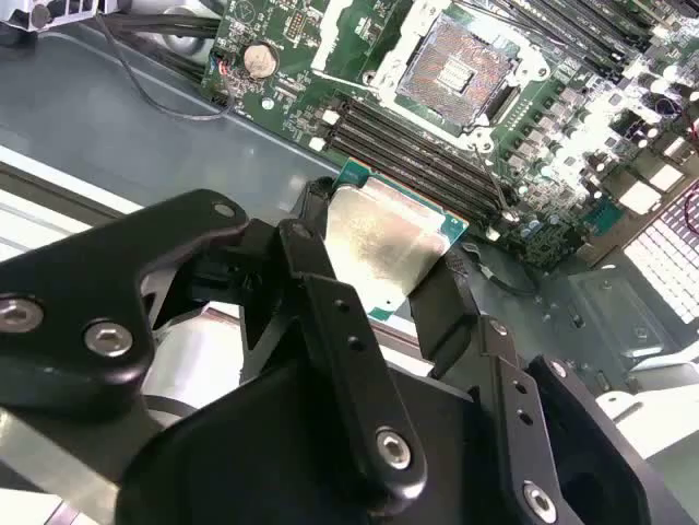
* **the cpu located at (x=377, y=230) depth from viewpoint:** 14.8cm
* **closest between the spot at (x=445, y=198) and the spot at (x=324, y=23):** The spot at (x=324, y=23)
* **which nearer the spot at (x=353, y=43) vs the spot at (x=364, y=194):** The spot at (x=364, y=194)
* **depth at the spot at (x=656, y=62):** 26.5cm
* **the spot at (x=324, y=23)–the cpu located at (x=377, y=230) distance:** 16.6cm
